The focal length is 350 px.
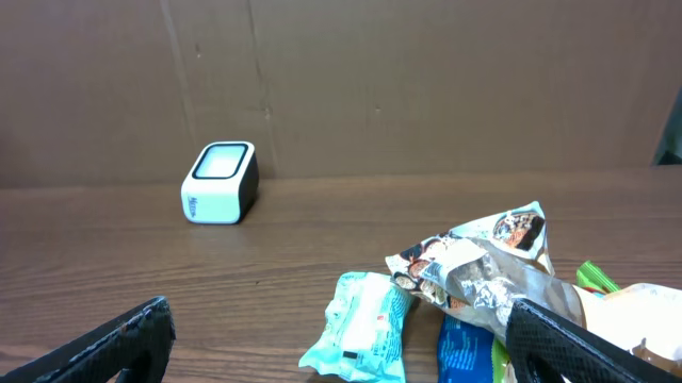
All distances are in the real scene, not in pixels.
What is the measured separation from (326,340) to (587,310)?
174 mm

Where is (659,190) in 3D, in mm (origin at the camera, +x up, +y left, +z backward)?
(-2, -477, -509)

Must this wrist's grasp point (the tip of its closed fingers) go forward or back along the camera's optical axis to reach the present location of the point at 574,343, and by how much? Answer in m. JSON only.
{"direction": "back", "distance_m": 0.026}

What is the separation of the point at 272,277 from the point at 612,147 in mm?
600

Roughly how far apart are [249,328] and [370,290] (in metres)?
0.121

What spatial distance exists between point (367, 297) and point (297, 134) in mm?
381

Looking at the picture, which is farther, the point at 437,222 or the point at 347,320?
the point at 437,222

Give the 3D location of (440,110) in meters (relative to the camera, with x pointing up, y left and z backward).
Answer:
(0.134, -0.172, -0.577)

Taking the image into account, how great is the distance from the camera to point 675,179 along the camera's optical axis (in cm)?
53.6

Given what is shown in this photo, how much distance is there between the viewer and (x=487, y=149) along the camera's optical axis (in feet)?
1.967

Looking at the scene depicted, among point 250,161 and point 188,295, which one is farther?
point 250,161

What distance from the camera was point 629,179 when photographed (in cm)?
54.7

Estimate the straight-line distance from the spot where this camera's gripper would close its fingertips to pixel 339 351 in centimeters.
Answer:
18.5

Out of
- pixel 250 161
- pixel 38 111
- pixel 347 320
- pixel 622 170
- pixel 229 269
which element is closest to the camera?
pixel 347 320

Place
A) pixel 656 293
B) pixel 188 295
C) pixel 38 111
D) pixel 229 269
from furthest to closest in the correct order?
pixel 38 111
pixel 229 269
pixel 188 295
pixel 656 293

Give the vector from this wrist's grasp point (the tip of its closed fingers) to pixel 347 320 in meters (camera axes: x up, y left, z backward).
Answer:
(-0.071, -0.008, -0.184)

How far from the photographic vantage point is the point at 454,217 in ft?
1.576

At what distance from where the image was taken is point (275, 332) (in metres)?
0.320

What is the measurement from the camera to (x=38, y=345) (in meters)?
0.326

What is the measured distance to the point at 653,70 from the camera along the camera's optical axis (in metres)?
0.529

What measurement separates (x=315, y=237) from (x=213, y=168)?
19.2cm

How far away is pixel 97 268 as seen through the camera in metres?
0.430

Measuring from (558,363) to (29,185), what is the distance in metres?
0.926

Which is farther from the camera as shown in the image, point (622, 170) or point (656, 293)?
point (622, 170)

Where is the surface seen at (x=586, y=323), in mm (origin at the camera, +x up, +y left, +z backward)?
(-76, -141, -194)

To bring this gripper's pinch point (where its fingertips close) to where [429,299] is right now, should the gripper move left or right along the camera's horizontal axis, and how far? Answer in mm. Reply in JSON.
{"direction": "right", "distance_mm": 71}

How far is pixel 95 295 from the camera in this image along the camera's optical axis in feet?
1.261
